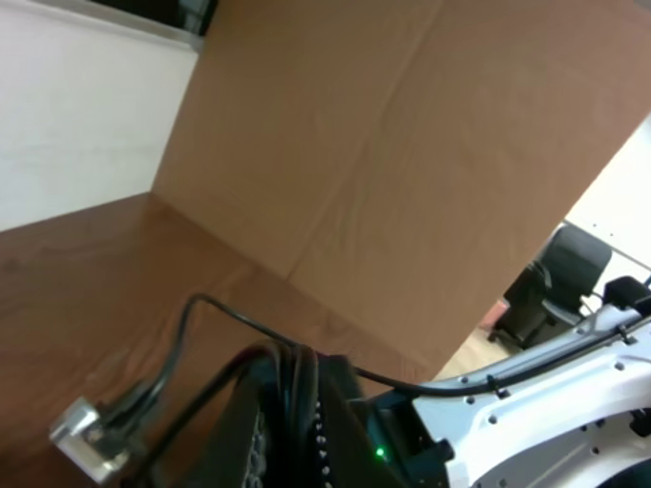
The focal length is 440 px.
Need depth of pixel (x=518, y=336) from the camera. 3.380 meters
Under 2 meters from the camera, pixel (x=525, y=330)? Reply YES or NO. NO
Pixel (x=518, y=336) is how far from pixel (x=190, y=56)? 3.191 meters
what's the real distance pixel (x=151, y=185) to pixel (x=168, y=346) 0.531 meters
